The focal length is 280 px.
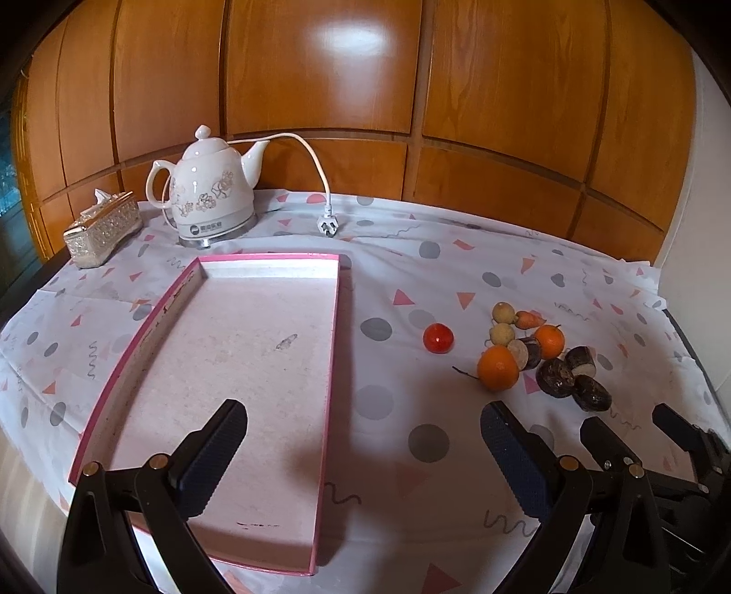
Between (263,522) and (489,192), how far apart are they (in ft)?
1.94

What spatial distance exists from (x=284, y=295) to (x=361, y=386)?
137 mm

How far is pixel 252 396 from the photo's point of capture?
0.654 feet

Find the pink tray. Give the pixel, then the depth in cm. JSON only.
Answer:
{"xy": [238, 366], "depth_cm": 22.0}

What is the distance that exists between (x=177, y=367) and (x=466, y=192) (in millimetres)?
537

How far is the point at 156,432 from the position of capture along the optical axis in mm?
161

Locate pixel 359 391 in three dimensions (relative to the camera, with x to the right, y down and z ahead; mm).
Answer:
(-2, 57, 213)

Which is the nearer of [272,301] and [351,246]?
[272,301]

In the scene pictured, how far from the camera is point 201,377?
206 mm

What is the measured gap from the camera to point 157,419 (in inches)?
6.64

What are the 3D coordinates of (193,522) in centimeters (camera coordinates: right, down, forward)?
(-10.8, 13.1, 11.8)

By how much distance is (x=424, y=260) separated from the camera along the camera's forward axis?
0.38 meters

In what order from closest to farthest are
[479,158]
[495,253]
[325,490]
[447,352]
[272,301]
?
[325,490]
[447,352]
[272,301]
[495,253]
[479,158]

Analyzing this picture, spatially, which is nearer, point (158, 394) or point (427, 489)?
point (427, 489)

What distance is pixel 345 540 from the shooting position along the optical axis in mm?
128

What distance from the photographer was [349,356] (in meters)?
0.24

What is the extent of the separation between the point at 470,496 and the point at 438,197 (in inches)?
19.61

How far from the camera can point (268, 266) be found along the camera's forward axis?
0.31 meters
